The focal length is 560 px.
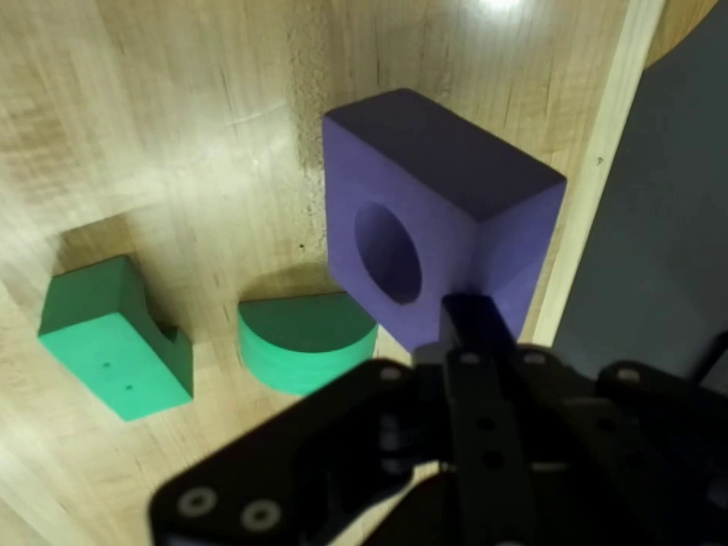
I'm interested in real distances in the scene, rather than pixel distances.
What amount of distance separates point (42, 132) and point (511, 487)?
21.6cm

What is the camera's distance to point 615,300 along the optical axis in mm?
2086

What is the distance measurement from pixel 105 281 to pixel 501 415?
8.14 inches

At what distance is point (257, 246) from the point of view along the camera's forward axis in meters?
0.279

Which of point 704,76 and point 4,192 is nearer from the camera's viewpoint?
point 4,192

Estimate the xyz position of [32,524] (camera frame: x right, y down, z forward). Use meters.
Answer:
(-0.232, 0.177, 0.394)

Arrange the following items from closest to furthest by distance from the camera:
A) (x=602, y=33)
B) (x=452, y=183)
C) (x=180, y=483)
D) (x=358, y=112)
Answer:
(x=180, y=483)
(x=452, y=183)
(x=358, y=112)
(x=602, y=33)

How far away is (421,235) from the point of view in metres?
0.170

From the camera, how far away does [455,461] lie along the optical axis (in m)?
0.087

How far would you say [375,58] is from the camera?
0.755 feet

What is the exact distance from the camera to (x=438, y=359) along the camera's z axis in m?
0.155

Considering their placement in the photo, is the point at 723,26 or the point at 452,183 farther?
the point at 723,26

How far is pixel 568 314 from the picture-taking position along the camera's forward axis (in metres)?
2.063

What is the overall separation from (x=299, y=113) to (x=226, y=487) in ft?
0.597

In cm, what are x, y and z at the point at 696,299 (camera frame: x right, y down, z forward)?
(135.0, 10.6, 223.6)

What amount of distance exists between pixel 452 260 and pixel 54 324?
0.574 ft

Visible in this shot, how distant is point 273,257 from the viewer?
11.27 inches

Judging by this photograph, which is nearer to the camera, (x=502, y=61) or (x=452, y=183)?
(x=452, y=183)

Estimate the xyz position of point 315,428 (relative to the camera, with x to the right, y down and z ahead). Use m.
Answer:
(-0.009, 0.028, 0.100)

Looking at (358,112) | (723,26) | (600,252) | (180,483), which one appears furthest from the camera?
(600,252)

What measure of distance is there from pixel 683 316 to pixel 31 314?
2520mm

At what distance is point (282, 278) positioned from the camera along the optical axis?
0.297 metres

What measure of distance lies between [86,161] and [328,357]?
0.463 feet
